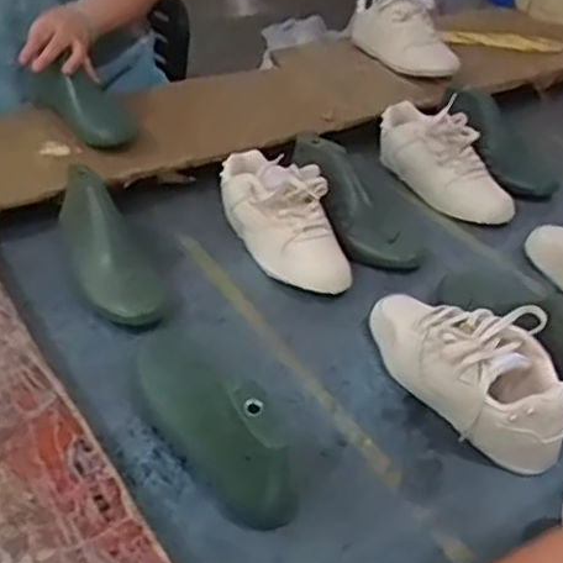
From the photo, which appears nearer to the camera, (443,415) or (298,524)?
(298,524)

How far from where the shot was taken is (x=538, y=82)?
148.0cm

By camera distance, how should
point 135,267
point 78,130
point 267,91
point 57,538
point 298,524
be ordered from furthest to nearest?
point 267,91
point 78,130
point 135,267
point 298,524
point 57,538

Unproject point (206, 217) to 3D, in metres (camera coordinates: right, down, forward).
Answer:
(-0.102, -0.086, 1.027)

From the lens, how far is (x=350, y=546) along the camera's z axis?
0.60 metres

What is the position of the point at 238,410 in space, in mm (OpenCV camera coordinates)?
(-35, 106, 603)

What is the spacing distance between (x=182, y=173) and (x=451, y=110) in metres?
0.42

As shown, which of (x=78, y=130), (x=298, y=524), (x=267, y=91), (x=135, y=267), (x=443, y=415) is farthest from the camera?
(x=267, y=91)

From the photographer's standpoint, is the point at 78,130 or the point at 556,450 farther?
the point at 78,130

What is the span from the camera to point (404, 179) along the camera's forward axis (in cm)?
116.7

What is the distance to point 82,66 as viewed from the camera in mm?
1158

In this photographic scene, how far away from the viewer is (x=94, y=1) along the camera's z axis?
4.688 ft

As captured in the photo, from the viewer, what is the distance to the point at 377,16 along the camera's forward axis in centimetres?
149.5

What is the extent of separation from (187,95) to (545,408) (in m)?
0.92

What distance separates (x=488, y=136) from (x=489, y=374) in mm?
596

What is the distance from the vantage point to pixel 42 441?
2.117 feet

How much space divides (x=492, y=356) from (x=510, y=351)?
0.066 feet

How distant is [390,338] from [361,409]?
9.4 cm

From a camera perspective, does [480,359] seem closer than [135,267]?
Yes

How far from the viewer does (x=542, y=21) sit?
1.67 m

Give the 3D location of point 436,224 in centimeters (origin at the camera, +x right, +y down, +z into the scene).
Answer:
(22.3, -8.2, 106.5)

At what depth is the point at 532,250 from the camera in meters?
0.95

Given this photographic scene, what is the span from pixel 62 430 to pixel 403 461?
0.31 meters
